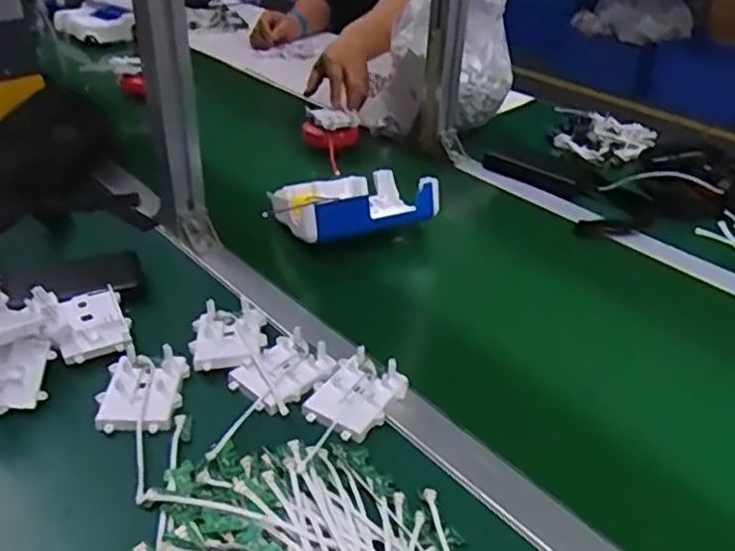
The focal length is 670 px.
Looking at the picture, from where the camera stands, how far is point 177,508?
0.484 meters

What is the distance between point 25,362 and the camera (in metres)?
0.579

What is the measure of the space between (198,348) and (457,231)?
66.6 centimetres

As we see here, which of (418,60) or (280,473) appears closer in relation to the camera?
(280,473)

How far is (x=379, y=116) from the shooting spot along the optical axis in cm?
106.5

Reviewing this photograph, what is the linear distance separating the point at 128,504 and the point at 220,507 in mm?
76

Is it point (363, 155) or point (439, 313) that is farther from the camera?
point (439, 313)

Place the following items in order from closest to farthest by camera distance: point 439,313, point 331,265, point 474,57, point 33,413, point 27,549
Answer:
point 27,549, point 33,413, point 331,265, point 474,57, point 439,313

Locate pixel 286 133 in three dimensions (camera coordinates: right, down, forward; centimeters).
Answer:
(-18.6, -32.6, 153.9)

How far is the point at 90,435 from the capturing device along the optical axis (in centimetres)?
55.0

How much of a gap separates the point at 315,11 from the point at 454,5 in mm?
546

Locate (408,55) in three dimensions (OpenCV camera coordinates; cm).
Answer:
(6.2, -33.4, 101.7)

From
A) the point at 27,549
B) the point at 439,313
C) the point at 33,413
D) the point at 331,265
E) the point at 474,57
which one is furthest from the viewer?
the point at 439,313

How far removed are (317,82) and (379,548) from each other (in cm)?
80.1

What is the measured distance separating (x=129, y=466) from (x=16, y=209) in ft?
1.475

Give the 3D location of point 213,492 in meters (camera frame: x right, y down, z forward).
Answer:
(-0.112, 0.157, 0.488)

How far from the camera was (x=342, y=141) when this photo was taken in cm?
100.5

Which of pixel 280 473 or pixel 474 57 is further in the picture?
pixel 474 57

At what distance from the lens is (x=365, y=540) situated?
1.509ft

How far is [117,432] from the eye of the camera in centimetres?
55.1

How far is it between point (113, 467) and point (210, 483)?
8.9 cm

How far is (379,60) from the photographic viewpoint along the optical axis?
1.141m

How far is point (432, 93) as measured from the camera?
0.987 metres
